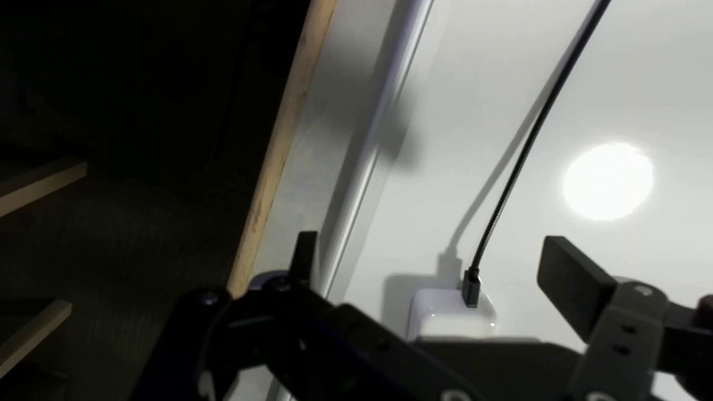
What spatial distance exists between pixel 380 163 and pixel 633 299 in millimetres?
134

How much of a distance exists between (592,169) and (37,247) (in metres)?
1.377

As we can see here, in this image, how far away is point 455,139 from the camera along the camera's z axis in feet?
0.698

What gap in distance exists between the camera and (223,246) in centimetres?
111.8

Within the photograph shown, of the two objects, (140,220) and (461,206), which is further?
(140,220)

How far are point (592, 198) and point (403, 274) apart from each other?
11.1cm

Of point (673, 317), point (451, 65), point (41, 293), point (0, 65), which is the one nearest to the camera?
point (673, 317)

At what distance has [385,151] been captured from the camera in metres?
0.216

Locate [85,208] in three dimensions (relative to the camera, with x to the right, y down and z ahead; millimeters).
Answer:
(-730, 16, 1092)

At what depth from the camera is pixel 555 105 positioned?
0.204 m

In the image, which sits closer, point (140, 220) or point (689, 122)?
point (689, 122)

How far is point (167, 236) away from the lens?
111.2cm

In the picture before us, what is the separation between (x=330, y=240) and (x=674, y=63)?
19.7cm

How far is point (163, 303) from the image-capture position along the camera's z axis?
1.185m

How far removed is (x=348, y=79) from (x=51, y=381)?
60.34 inches

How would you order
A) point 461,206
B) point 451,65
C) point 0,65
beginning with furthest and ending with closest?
point 0,65, point 461,206, point 451,65

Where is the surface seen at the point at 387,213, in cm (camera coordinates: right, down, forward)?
(1.6, 0.6, 22.9)

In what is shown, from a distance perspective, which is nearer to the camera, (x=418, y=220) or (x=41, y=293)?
(x=418, y=220)

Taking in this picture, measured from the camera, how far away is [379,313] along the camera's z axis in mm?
253

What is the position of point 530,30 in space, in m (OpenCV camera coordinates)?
(0.081, -0.081, 0.193)

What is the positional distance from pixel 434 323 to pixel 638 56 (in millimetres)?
166

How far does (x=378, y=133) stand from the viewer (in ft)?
0.700

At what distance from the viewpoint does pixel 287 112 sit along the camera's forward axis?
0.227 m
